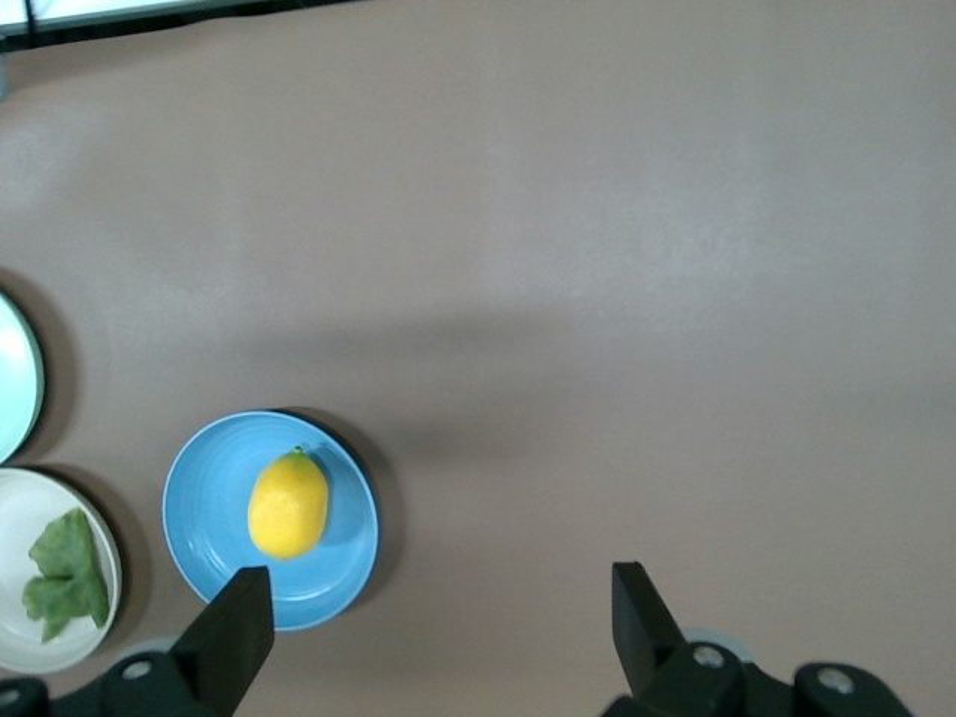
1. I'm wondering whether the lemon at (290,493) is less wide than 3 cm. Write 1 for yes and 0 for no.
0
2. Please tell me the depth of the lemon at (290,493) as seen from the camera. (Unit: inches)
17.9 in.
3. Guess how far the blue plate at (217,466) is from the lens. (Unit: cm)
51.6 cm.
